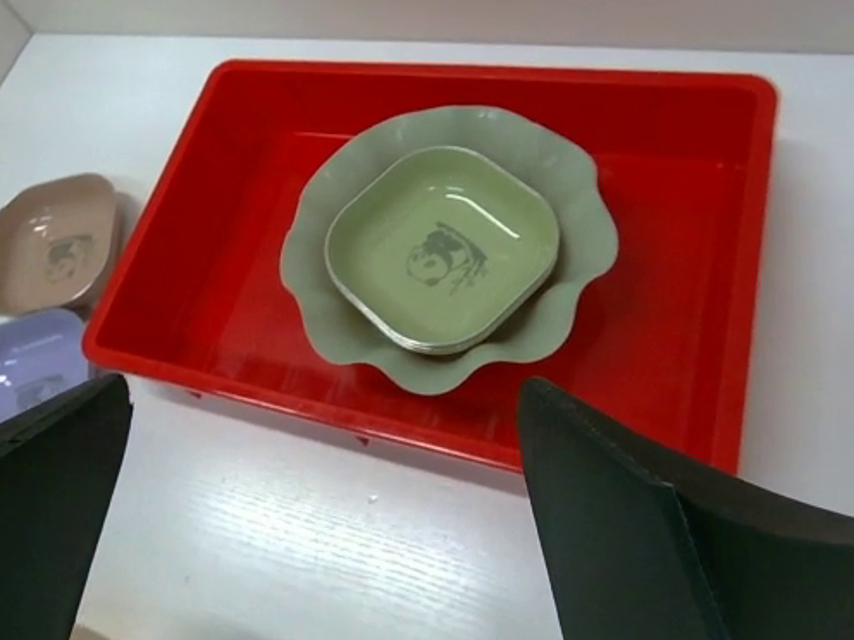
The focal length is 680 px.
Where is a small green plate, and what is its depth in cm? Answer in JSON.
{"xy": [446, 241], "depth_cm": 50.0}
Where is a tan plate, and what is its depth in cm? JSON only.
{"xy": [52, 240], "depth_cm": 66.8}
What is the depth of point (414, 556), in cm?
44.2
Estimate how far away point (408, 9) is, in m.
0.610
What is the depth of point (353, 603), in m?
0.440
